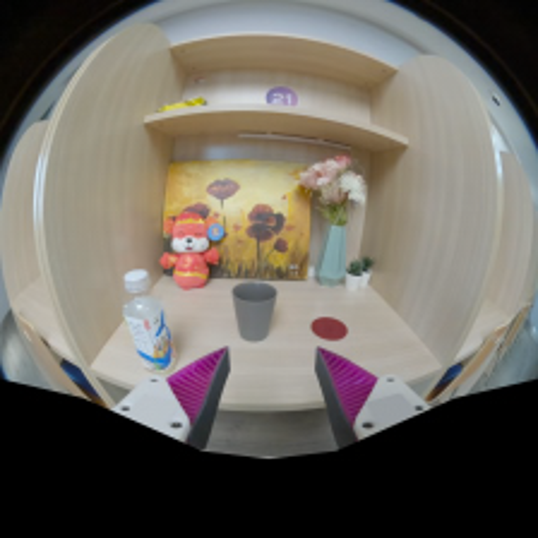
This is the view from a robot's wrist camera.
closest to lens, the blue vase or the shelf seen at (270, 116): the shelf
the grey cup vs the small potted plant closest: the grey cup
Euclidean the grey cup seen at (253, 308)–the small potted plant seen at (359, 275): 0.43m
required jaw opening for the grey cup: 0.07m
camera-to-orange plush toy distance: 0.56m
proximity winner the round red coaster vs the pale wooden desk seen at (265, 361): the pale wooden desk
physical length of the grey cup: 0.12m
